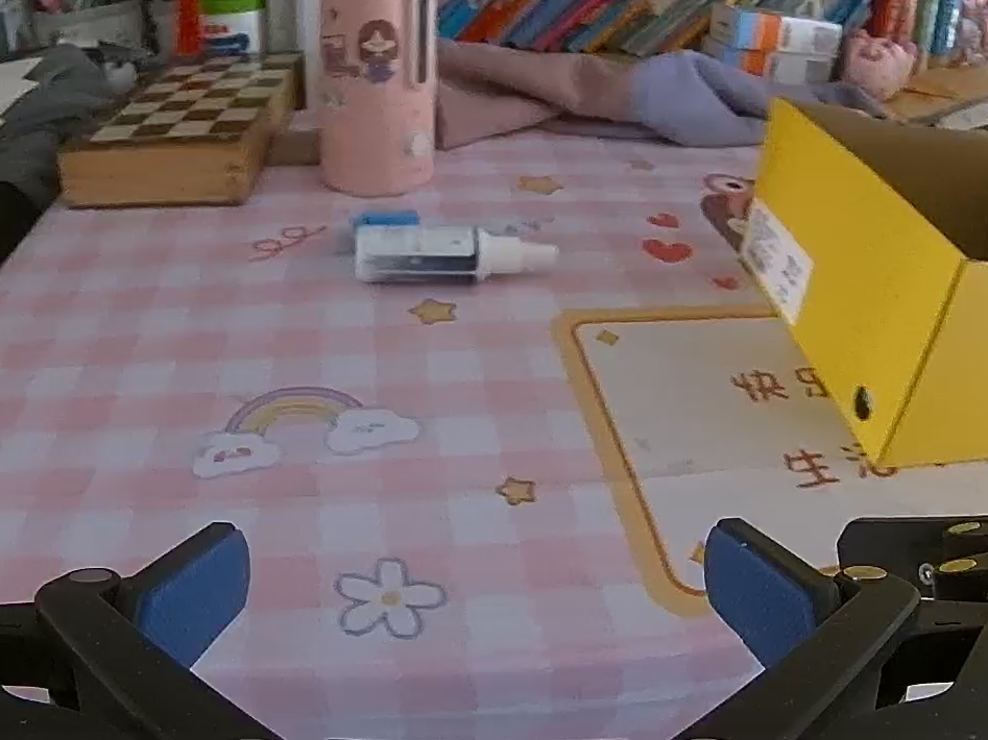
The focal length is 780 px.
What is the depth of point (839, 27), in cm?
76.2
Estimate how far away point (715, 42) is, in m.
0.77
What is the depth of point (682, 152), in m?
0.68
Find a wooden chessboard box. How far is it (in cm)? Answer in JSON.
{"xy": [186, 130], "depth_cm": 53.5}
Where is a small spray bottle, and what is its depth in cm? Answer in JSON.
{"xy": [447, 255], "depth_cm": 44.5}
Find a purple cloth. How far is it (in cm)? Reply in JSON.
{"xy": [624, 104], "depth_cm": 67.7}
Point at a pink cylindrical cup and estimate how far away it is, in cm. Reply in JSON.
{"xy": [376, 83], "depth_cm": 51.4}
